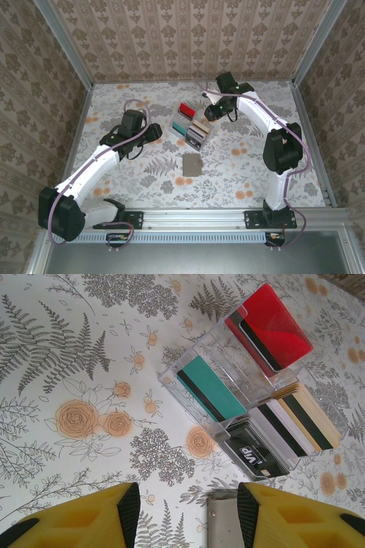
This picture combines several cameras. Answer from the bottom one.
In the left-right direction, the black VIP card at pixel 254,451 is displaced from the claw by 8cm right.
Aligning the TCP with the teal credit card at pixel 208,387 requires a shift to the right.
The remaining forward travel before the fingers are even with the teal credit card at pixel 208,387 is 18cm.
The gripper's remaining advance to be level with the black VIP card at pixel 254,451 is 16cm.
